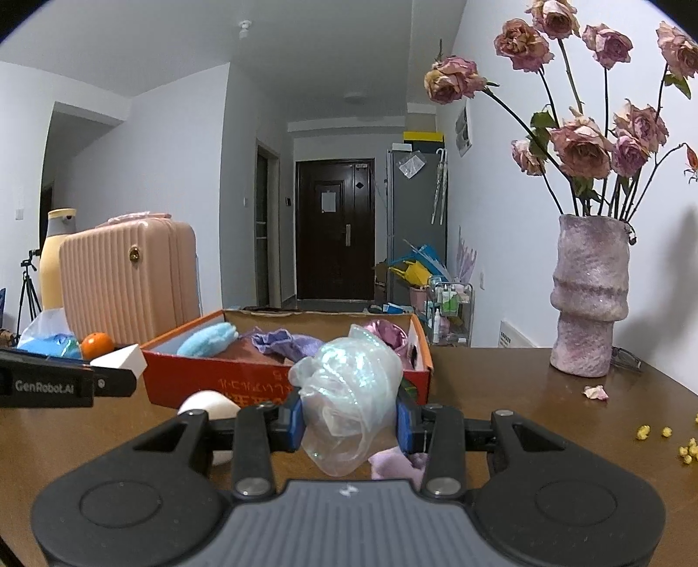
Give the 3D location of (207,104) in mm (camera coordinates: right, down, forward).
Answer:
(-1341, -1982, 2378)

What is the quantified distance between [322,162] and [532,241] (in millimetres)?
4182

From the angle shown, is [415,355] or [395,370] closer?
[395,370]

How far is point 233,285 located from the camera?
3038mm

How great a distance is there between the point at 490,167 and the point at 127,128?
3553 mm

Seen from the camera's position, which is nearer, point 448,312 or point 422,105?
point 448,312

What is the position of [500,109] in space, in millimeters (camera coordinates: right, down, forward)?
(722, -988, 1211)

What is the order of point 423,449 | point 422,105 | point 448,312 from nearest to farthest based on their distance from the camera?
point 423,449 < point 448,312 < point 422,105

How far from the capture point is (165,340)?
38.1 cm

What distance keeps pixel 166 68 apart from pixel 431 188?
2909 mm

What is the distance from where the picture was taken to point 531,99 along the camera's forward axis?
0.877m

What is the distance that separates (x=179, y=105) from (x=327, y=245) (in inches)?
117.52

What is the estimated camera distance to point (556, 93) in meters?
0.694

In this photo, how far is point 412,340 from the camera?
18.08 inches

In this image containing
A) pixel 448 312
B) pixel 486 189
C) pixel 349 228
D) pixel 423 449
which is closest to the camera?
pixel 423 449

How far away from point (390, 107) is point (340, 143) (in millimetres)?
1021

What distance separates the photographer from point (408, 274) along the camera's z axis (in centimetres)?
266.9

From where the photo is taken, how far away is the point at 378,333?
0.427m

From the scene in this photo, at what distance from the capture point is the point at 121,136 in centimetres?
250.9

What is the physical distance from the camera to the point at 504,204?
53.48 inches

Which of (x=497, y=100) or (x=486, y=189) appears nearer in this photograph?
(x=497, y=100)

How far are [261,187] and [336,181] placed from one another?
1.296 metres

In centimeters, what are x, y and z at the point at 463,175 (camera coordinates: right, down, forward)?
(83.3, -102.9, 214.1)
